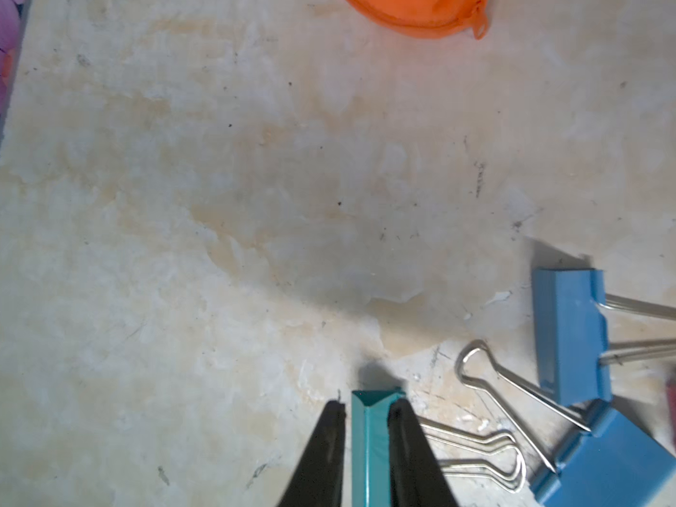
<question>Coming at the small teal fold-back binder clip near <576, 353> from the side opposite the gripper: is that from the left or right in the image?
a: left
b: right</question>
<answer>b</answer>
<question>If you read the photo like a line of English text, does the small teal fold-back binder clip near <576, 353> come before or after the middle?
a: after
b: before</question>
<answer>a</answer>
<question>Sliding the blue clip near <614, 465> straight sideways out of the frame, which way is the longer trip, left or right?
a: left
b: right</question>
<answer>a</answer>
